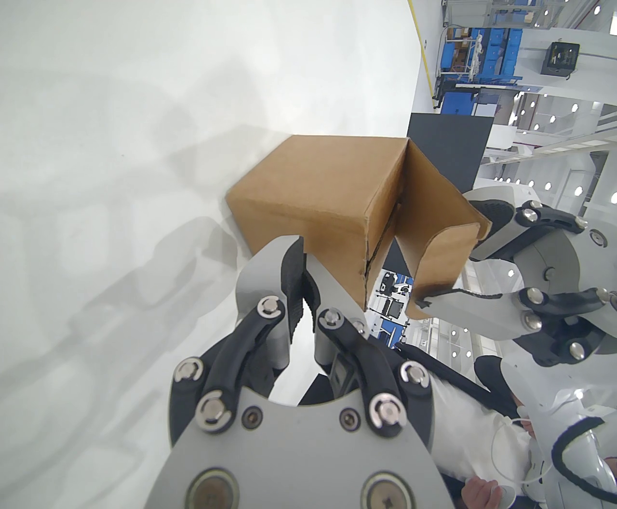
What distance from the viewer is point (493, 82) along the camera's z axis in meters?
5.226

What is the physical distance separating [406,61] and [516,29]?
7580 millimetres

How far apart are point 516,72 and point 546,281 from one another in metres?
8.215

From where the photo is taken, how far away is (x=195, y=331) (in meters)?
0.135

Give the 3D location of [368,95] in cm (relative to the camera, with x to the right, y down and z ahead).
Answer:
(8.0, -19.4, 26.7)

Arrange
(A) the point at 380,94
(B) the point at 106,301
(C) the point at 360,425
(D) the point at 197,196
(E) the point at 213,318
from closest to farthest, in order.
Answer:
(C) the point at 360,425 → (B) the point at 106,301 → (D) the point at 197,196 → (E) the point at 213,318 → (A) the point at 380,94

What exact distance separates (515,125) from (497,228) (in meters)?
8.654

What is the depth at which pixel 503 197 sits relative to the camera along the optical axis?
0.406ft

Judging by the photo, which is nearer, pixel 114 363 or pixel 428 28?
pixel 114 363

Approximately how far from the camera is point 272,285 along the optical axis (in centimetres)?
8.7

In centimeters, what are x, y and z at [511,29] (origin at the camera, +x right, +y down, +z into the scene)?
(464.6, -503.5, 432.0)

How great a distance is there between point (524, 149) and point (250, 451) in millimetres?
8862

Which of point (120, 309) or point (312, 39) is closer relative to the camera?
point (120, 309)

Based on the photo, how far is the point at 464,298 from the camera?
0.362 ft

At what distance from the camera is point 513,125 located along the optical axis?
5.699 m

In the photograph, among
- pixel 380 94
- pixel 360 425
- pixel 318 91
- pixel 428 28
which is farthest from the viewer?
pixel 428 28

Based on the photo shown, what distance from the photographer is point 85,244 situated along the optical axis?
78 millimetres

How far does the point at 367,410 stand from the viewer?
0.058 meters

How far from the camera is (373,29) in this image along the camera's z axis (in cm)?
23.3

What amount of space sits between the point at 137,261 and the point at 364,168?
11.6cm

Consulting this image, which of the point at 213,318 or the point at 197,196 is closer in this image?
the point at 197,196

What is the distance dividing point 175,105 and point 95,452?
16.0 centimetres

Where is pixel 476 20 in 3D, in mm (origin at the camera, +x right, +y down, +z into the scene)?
(3509, -4764, 4041)
